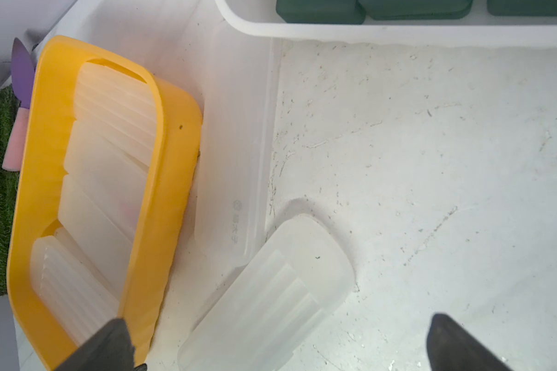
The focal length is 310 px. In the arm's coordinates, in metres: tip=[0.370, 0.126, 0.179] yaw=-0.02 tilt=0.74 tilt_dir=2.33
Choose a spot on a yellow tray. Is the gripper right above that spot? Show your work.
Yellow tray: at (66, 54)
Where the gripper would land: (393, 237)
Gap right in the picture ≈ -0.369 m
Gap up in the picture ≈ 0.176 m
Picture right, in the arm's axes = (cos(yaw), sin(yaw)) = (cos(-0.02), sin(-0.02)) = (1.000, -0.020)
Picture up, in the arm's axes = (-sin(yaw), cos(yaw)) = (0.020, 1.000)
Move = gap right × picture right + gap up × picture up = -0.369 × (1.000, -0.020) + 0.176 × (0.020, 1.000) = (-0.365, 0.183) m
Goal = tip + move = (0.370, 0.126) + (-0.365, 0.183) = (0.005, 0.309) m
Distance to move = √((-0.365)² + 0.183²) = 0.408 m
Lined up (within 0.02 m)? 0.408 ≥ 0.02, so no
